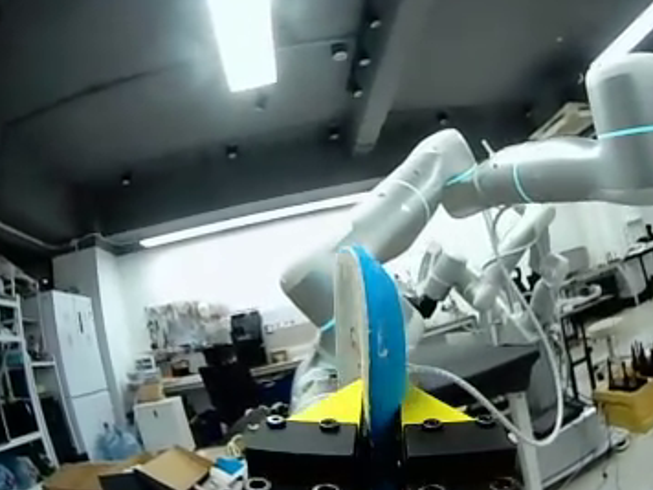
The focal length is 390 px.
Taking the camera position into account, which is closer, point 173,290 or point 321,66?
point 321,66

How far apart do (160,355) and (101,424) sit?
1325 mm

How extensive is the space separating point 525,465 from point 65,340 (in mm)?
4065

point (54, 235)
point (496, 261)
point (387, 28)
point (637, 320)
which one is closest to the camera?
point (496, 261)

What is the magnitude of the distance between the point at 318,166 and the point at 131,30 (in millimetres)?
2849

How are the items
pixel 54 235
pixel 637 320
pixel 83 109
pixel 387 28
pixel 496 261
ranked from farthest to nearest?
pixel 54 235 > pixel 637 320 > pixel 83 109 > pixel 387 28 > pixel 496 261

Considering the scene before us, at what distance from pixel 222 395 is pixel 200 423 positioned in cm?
112.1

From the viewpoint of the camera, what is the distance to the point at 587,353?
6.147 ft

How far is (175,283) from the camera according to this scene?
4.841 metres

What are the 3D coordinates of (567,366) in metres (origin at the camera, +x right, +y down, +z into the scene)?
(1.272, 0.665, 1.716)

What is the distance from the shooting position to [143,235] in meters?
4.651

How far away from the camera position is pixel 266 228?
503.0 cm

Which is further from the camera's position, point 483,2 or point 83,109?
point 83,109

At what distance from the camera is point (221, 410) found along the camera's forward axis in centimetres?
320.6

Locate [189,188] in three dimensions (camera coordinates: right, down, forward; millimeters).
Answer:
(-1725, -699, 4623)

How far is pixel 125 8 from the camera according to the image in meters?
2.165

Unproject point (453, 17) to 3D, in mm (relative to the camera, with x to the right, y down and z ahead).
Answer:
(1108, -2121, 3004)

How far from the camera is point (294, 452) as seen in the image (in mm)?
75

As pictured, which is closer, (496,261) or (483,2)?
(496,261)

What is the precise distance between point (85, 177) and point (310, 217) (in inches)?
120.93

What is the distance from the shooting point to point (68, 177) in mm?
4055

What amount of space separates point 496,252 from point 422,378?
518mm

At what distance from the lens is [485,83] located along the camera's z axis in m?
4.154
